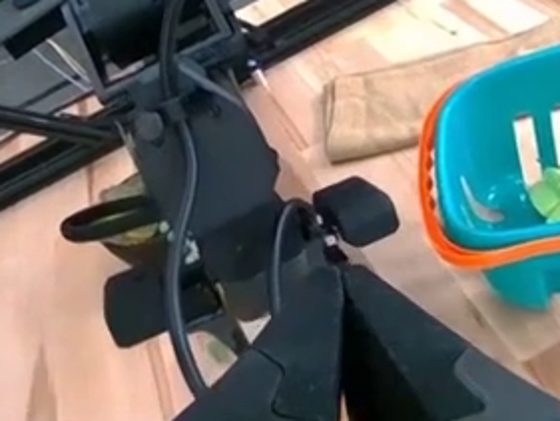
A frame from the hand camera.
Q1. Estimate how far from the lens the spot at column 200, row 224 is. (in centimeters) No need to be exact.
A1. 31 centimeters.

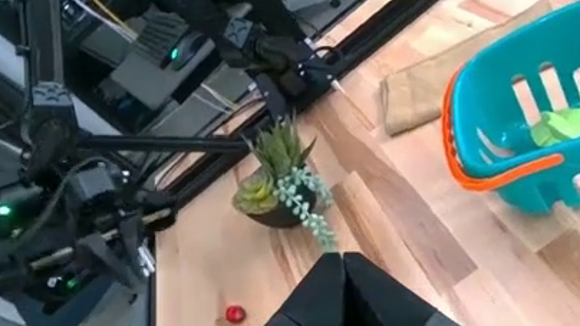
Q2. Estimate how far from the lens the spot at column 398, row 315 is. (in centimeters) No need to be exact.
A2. 7 centimeters.

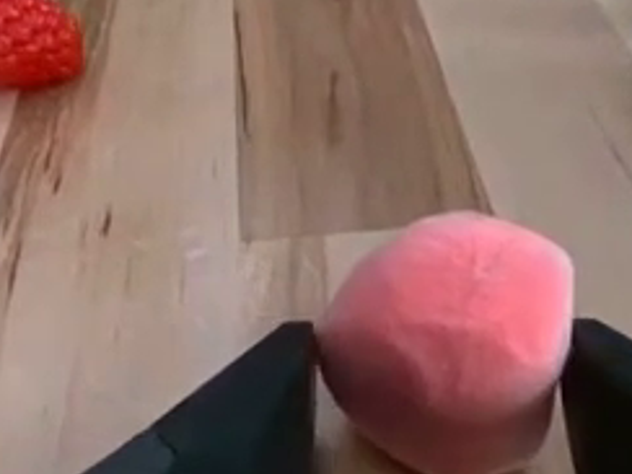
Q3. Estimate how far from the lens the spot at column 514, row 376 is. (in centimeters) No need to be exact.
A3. 9 centimeters.

